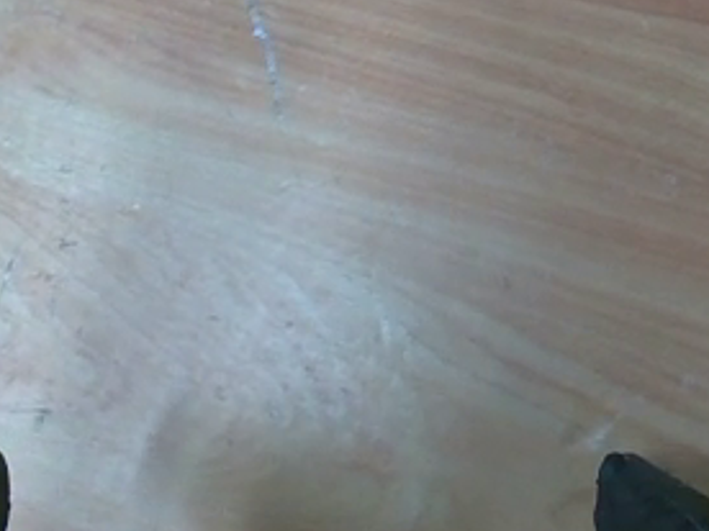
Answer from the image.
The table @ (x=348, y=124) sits 0.167m from the camera.
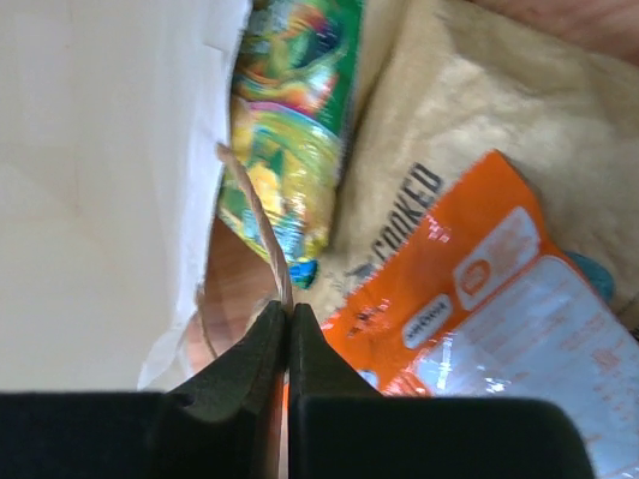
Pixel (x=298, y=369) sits 0.091m from the camera.
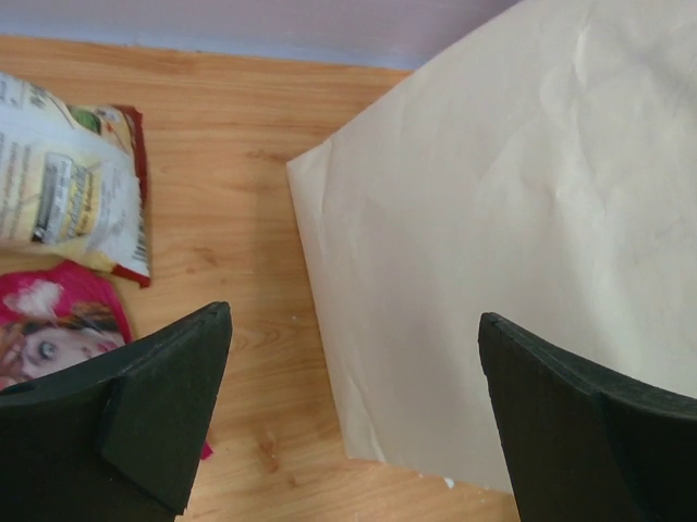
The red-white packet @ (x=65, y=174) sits 0.298m from the camera.
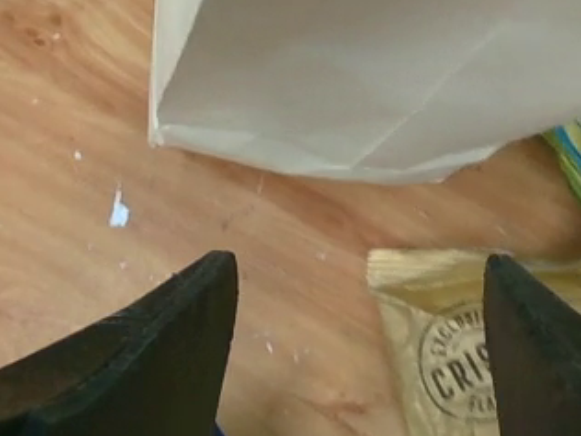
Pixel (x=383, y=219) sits 0.290m from the camera.
